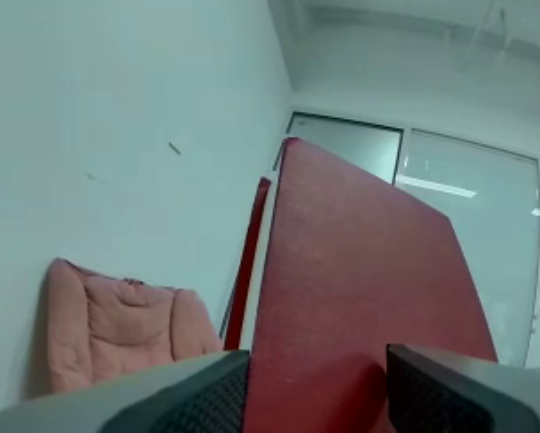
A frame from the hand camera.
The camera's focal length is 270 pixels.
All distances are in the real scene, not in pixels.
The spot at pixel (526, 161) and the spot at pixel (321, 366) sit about 238.3 centimetres from each other.
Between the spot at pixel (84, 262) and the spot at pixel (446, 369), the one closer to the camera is the spot at pixel (446, 369).
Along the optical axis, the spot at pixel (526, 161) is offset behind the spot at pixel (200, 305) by 32.3 centimetres.
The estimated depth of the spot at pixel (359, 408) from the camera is 9.6 centimetres.
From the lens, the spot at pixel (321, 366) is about 10.3 centimetres away.
